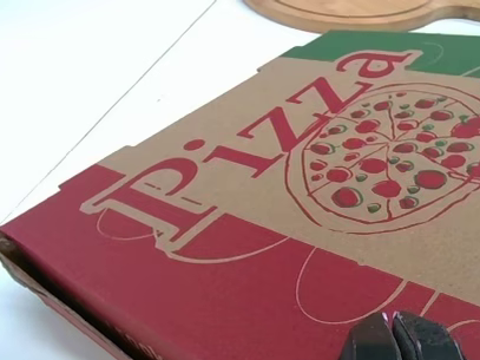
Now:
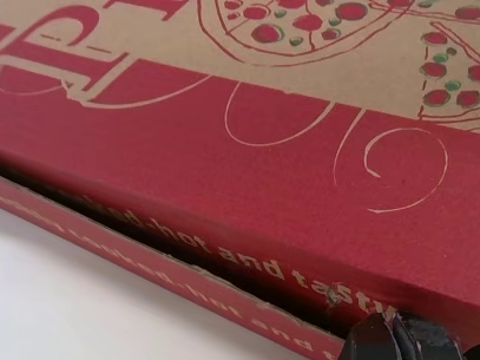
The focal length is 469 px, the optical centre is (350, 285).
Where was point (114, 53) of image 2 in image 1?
[204, 206]
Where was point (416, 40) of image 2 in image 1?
out of view
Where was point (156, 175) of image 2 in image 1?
[239, 341]
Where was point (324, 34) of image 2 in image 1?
[402, 202]
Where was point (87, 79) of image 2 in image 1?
[176, 230]
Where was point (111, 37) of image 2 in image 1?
[204, 189]
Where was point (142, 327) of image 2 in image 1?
out of view
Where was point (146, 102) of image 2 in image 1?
[231, 258]
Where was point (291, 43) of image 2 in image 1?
[369, 209]
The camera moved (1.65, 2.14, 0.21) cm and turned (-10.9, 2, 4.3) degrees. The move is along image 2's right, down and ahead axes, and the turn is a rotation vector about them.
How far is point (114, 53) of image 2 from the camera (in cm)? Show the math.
Same point in image 1: (204, 206)
Lens distortion: small
Corrected for the turn = (204, 206) rotated by (10.9, -2, -4.3) degrees = (169, 121)
Parallax in y = 121 - 53 = 68 px
Pixels from centre = 121 - 285 = -164 px
Depth = (focal length * move down - pixels from centre * move ahead) / parallax = (469 * 2.14 - (-164) * 0.21) / 68 = (1003.66 - (-34.44)) / 68 = 1038.1 / 68 = 15.3 cm
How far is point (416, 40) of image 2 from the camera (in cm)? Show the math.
Same point in image 1: out of view, so can't triangulate
Depth ~ 13.4 cm
